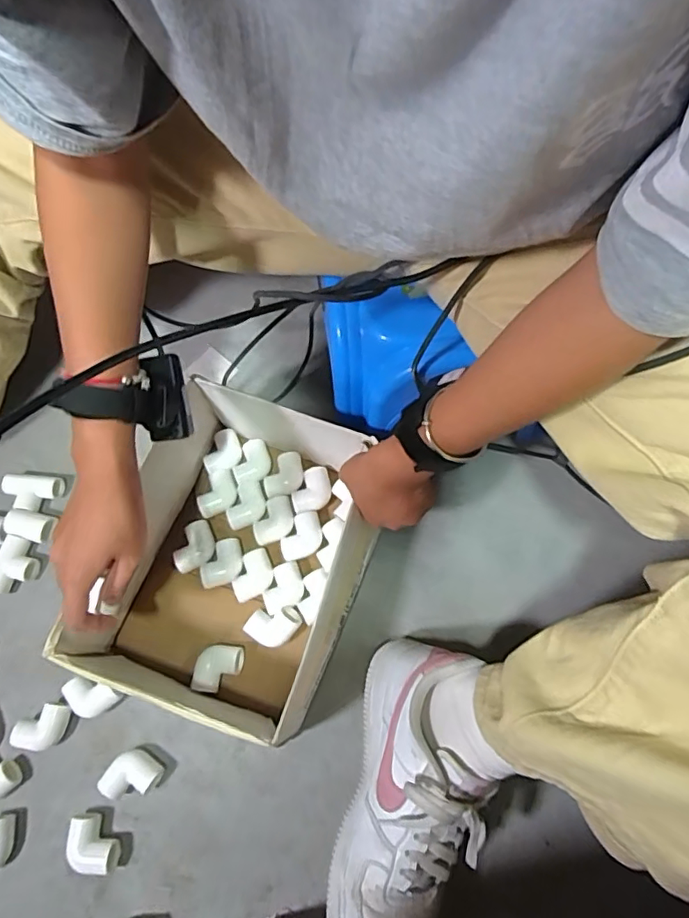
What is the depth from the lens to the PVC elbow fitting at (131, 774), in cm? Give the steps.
Edge pixels: (151, 753), (107, 799)
Actual size across the line of sight ~ 6.0 cm
Size in the image = sqrt((151 - 107)**2 + (799 - 753)**2) = 64 px
Focal length ~ 540 px
Distance from the camera = focal length * actual size / size in the image = 540 * 6.0 / 64 = 50.6 cm
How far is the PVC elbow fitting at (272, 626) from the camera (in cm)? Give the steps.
Edge pixels: (243, 626), (300, 626)
Actual size across the line of sight ~ 5.9 cm
Size in the image = 300 - 243 = 57 px
Distance from the camera = focal length * actual size / size in the image = 540 * 5.9 / 57 = 55.9 cm
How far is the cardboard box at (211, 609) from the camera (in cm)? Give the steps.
Edge pixels: (286, 407), (162, 708)
Actual size across the line of sight ~ 32.7 cm
Size in the image = sqrt((286 - 162)**2 + (708 - 407)**2) = 326 px
Distance from the camera = focal length * actual size / size in the image = 540 * 32.7 / 326 = 54.2 cm
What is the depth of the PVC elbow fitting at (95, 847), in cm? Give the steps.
Edge pixels: (95, 812), (95, 876)
Actual size across the line of sight ~ 5.8 cm
Size in the image = 876 - 812 = 64 px
Distance from the camera = focal length * actual size / size in the image = 540 * 5.8 / 64 = 48.9 cm
